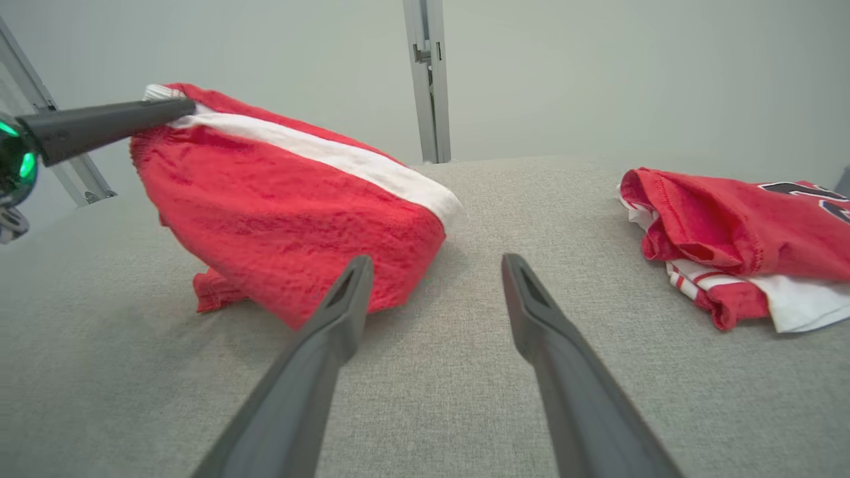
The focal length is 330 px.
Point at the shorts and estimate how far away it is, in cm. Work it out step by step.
Pixel: (285, 200)
Edge pixels: (140, 178), (424, 276)
Apparent size = sqrt((424 - 140)**2 + (276 - 178)**2) = 300 px
True size ~ 18.3 cm
Depth = focal length * true size / apparent size = 330 * 18.3 / 300 = 20.1 cm
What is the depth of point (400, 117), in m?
0.789
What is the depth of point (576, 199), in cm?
35.0
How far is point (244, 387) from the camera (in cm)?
21.0
